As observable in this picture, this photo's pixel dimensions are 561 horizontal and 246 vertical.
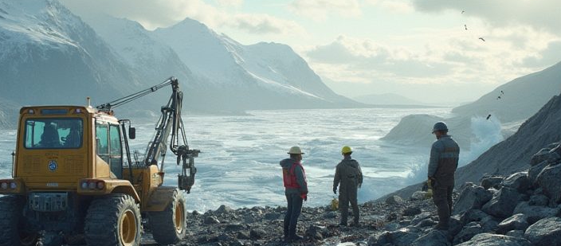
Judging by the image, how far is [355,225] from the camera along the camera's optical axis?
14.5 m

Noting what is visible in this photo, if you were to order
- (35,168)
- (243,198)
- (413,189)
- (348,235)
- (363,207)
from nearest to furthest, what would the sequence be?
(35,168), (348,235), (363,207), (413,189), (243,198)

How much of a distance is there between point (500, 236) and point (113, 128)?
26.3 ft

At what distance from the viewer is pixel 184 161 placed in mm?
15605

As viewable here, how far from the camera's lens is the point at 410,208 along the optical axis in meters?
17.1

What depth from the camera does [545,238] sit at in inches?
275

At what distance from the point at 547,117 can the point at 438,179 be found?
65.6 ft

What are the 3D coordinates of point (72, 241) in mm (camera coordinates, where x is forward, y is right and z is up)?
(11950, -4409, -2519)

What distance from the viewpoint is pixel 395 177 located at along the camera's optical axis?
64007 millimetres

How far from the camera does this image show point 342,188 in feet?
47.1

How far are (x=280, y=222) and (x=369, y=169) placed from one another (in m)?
59.2

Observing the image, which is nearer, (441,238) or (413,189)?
(441,238)

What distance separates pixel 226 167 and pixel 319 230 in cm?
6372

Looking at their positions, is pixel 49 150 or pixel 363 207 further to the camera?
pixel 363 207

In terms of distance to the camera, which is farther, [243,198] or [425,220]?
[243,198]

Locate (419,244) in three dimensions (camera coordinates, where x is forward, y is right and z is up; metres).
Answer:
(9.02, 2.17, -1.89)

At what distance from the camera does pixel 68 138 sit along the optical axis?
10793mm

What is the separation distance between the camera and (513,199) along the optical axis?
10429 mm

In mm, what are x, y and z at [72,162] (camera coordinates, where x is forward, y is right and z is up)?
(10653, -3924, -736)

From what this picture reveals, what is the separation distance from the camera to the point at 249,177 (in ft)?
218

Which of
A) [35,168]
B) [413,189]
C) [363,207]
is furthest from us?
[413,189]

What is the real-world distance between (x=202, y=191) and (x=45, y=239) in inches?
1804

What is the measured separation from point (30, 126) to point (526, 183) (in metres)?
9.41
